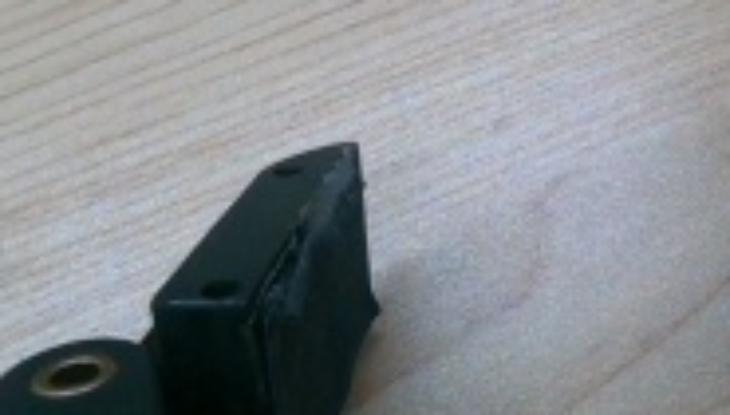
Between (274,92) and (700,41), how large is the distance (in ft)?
0.208

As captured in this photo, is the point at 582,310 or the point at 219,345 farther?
the point at 582,310

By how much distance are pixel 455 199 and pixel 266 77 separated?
3.5 cm

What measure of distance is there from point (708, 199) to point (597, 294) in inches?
0.82

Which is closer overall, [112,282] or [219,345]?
[219,345]

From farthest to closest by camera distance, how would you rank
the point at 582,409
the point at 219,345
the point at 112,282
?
the point at 112,282 > the point at 582,409 > the point at 219,345

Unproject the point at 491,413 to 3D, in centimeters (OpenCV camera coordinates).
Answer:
(1.5, 2.5, 10.2)

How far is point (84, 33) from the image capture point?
0.464 feet

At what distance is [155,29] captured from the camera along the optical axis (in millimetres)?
140

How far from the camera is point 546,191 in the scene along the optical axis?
115 mm

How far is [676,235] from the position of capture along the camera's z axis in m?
0.108

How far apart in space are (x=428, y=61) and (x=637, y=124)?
0.032 m

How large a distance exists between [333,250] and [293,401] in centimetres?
1.7

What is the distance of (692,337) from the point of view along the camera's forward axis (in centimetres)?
10.1

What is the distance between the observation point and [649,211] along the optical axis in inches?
4.34

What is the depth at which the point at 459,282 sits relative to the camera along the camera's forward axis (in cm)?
11.1

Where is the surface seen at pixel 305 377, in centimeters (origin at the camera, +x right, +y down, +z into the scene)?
(-0.5, 1.6, 8.1)

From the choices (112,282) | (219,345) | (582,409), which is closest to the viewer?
(219,345)

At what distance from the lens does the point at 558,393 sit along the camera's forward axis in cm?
10.1

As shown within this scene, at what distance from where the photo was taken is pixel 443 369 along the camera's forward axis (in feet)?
0.346

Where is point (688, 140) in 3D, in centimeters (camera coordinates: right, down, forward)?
(4.5, -1.0, 11.4)
